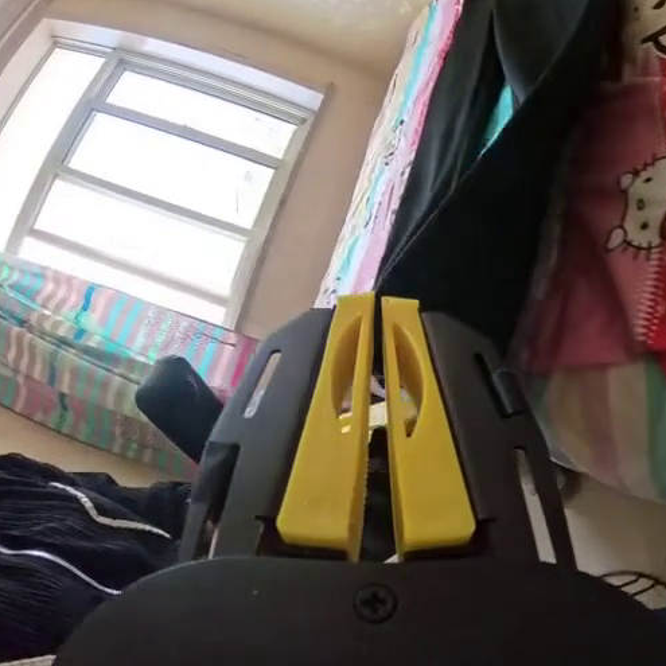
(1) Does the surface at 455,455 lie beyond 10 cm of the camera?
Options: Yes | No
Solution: No
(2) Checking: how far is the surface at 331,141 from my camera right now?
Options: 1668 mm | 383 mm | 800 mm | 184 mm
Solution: 1668 mm
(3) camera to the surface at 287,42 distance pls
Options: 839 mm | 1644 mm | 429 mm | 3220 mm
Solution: 1644 mm
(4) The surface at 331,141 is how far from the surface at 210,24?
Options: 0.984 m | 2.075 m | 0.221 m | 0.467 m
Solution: 0.984 m
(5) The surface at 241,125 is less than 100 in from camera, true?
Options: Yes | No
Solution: Yes
